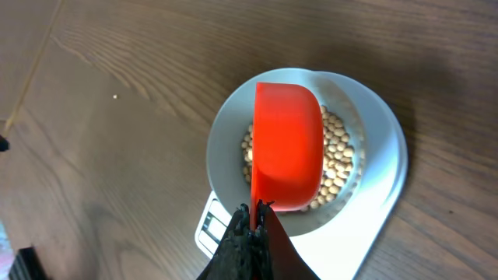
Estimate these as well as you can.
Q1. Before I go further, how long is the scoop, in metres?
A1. 0.062

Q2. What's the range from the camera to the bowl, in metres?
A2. 0.210

